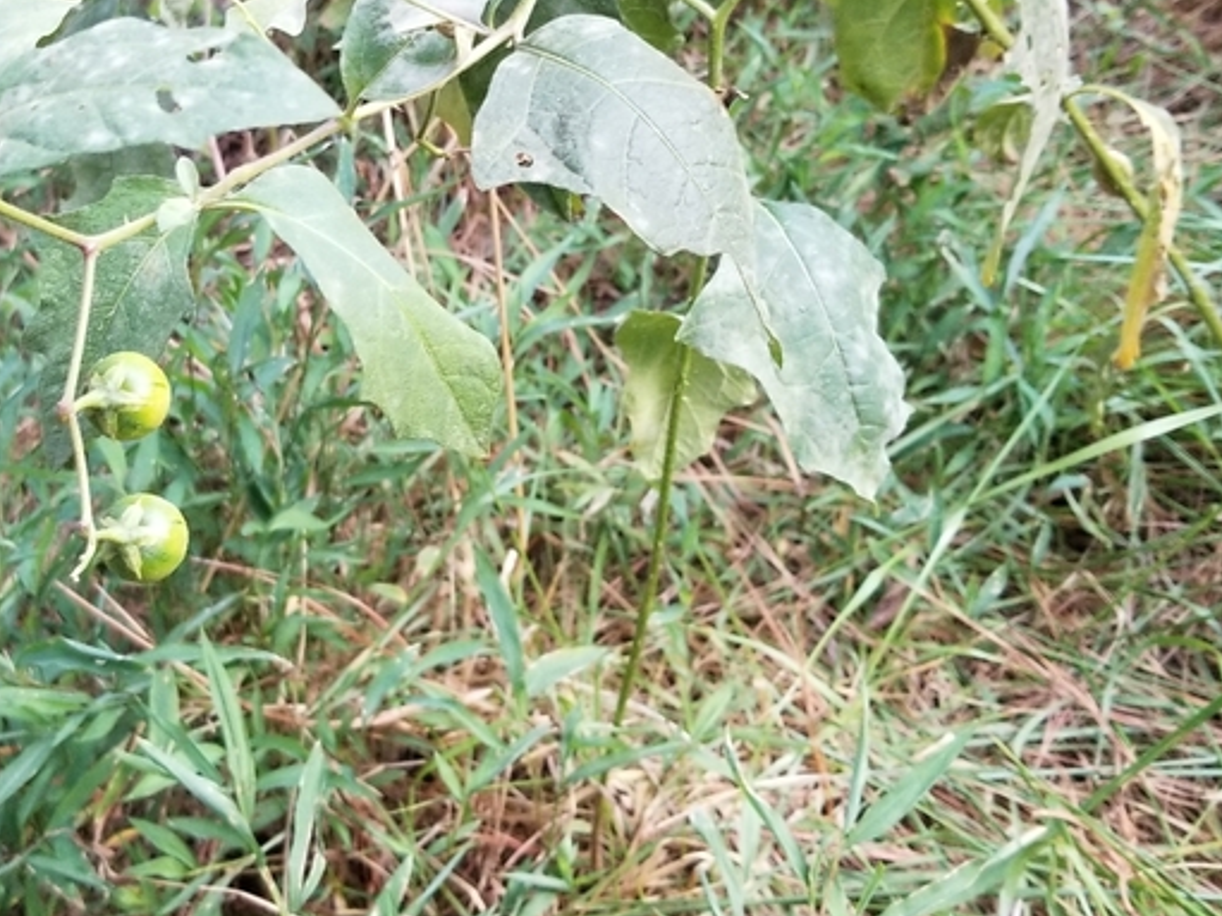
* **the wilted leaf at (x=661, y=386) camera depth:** 56.7 cm
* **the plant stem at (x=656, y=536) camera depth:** 58.6 cm
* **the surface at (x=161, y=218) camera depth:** 41.9 cm
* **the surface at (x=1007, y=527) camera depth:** 74.9 cm
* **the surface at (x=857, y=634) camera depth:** 71.9 cm
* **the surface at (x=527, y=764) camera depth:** 66.5 cm
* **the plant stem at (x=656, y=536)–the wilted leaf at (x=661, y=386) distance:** 5.2 cm
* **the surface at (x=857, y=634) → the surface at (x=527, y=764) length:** 14.8 cm
